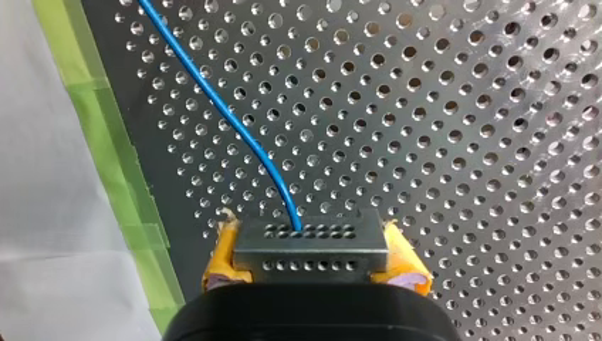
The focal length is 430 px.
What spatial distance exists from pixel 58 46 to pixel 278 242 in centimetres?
30.0

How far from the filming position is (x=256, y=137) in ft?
1.058

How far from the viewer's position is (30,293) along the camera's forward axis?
46.0cm

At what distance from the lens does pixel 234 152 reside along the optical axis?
33.4 cm

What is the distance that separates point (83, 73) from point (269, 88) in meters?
0.146

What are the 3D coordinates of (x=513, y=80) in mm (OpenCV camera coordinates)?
(132, -64, 269)

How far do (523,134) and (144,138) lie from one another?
0.279m

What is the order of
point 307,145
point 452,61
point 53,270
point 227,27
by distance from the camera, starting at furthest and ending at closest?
point 53,270
point 307,145
point 227,27
point 452,61

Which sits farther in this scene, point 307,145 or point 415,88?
point 307,145

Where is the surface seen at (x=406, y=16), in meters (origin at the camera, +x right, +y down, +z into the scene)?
(0.065, -0.103, 0.266)

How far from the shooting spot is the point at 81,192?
15.03 inches

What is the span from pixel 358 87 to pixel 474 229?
0.135 metres

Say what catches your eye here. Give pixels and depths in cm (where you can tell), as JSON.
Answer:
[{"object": "small grey metal connector block", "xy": [310, 249], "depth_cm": 10.8}, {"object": "thin blue cable", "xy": [229, 114]}]

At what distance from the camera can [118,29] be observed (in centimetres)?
30.9

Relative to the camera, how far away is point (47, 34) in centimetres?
32.1

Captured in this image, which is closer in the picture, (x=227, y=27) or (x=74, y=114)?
(x=227, y=27)

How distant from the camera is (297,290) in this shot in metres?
0.084

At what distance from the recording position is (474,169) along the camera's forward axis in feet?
0.976
